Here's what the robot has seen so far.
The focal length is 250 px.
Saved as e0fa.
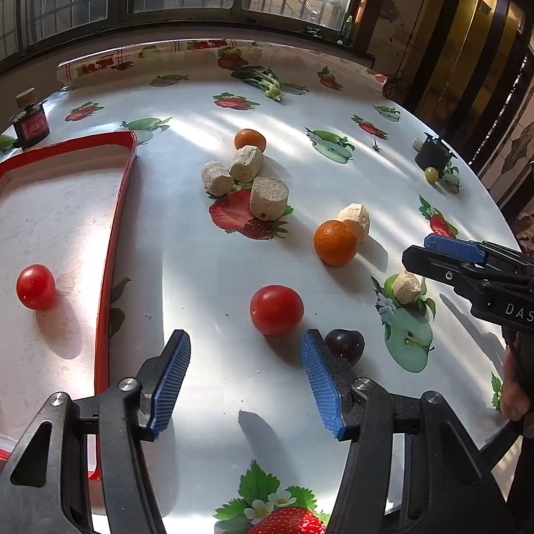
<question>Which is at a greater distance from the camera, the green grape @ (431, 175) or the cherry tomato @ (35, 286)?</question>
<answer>The green grape.</answer>
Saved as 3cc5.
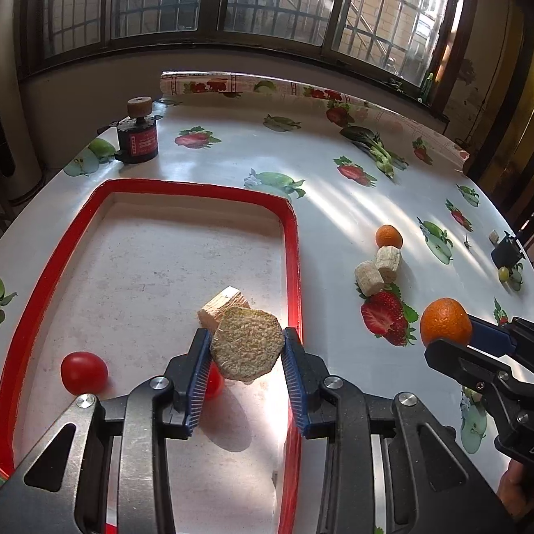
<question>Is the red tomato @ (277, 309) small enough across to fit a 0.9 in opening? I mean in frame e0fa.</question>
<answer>No.</answer>
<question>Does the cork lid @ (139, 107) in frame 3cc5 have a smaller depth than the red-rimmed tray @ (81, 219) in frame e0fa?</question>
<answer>No.</answer>
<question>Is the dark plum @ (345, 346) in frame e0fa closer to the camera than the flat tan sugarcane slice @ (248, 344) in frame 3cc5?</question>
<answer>No.</answer>
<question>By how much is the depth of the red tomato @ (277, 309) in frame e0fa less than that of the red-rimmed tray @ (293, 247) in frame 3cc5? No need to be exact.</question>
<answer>3 in.</answer>
